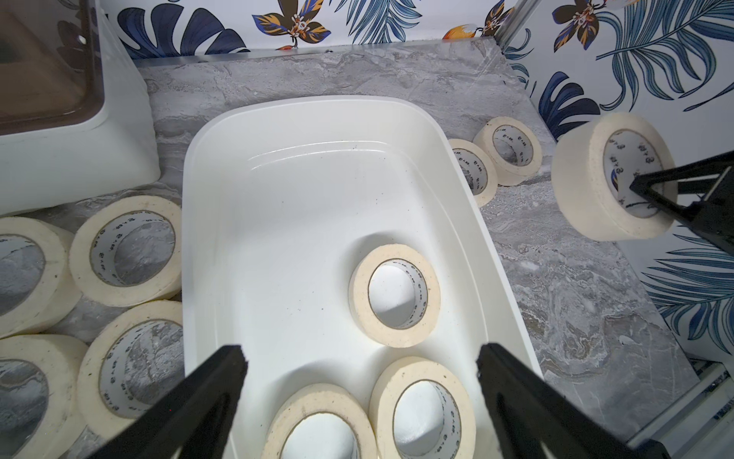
- If the brown lid tows the cream art tape roll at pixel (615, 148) behind it, which way is the pair heading in the image, left or right?
- left
- If the cream art tape roll were pushed to the left in the image, would it end up nearer the photo's centre?
- yes
- To hold on to the brown lid with a single half-width crop, which side should I cut away, left or right?
- right
